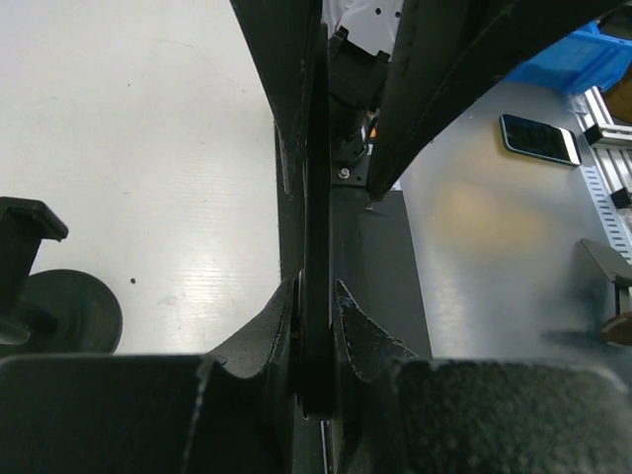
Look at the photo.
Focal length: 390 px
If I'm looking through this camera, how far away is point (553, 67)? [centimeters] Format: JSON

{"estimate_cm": 64.6}

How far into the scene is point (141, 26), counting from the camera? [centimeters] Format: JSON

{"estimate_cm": 51.7}

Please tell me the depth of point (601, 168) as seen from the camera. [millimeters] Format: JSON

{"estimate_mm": 647}

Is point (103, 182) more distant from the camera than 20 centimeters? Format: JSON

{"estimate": true}

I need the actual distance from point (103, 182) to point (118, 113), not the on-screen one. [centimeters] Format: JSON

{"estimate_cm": 9.6}

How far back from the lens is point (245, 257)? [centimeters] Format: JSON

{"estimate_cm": 42.8}

